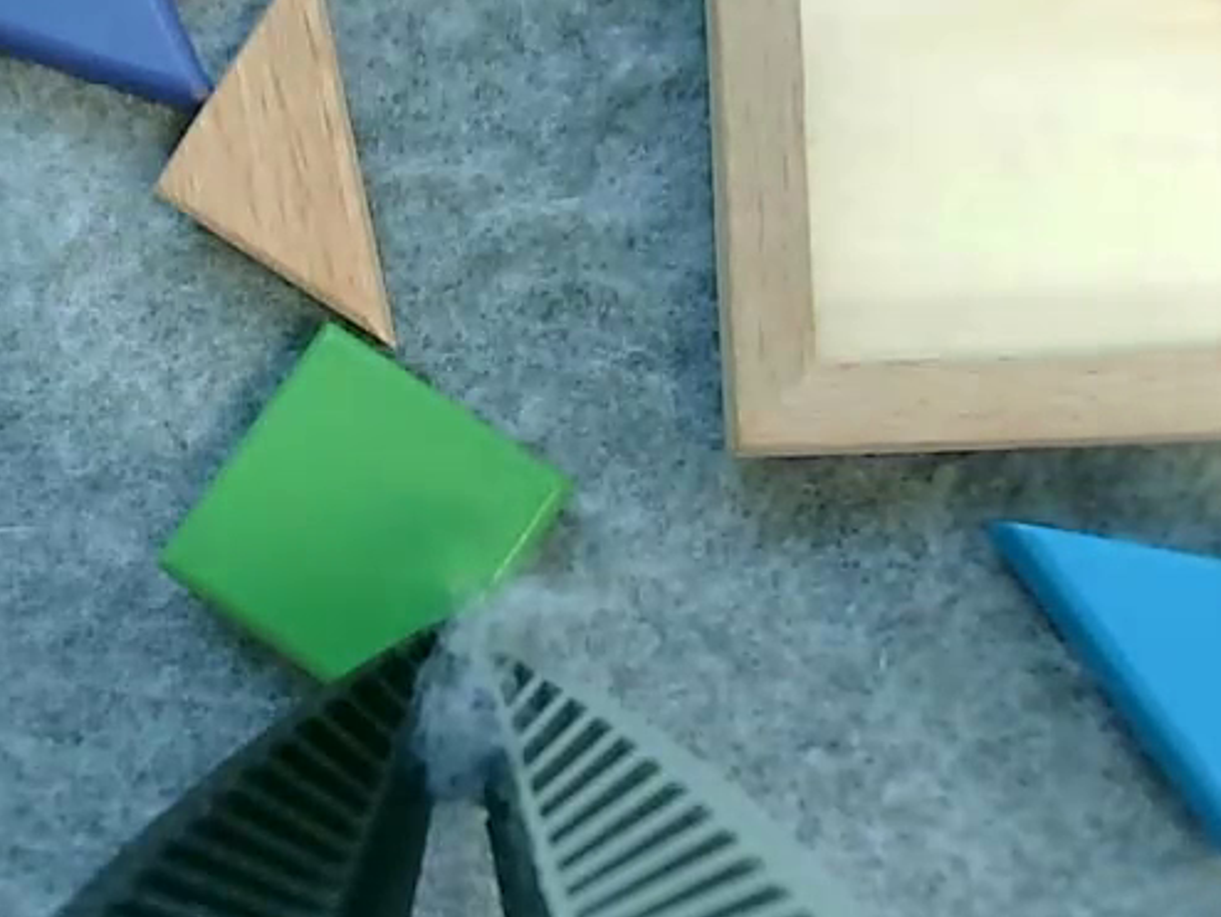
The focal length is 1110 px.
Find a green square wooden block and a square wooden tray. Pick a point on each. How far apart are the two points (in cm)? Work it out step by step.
Green square wooden block: pixel (362, 498), depth ≈ 12.9 cm
Square wooden tray: pixel (764, 194), depth ≈ 13.0 cm
Difference across the image ≈ 5.9 cm
Depth difference = 13.0 − 12.9 = 0.1 cm
Straight-line distance = √(difference across the image² + depth difference²) = √(5.9² + 0.1²) = 5.9 cm
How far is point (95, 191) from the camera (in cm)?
14.5
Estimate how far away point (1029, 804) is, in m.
0.131
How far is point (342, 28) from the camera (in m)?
0.145
